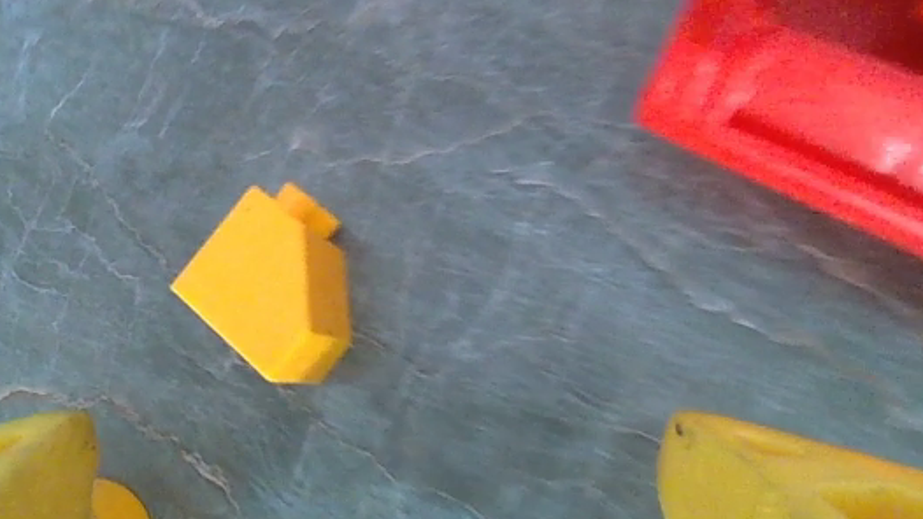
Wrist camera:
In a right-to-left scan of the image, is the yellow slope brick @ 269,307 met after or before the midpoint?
After
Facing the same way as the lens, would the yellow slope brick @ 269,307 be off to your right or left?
Left
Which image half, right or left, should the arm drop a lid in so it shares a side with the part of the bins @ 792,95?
Right
